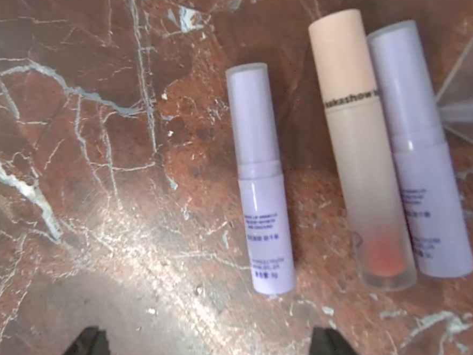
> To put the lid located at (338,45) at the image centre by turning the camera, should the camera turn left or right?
Right
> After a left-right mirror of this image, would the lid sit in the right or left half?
Left
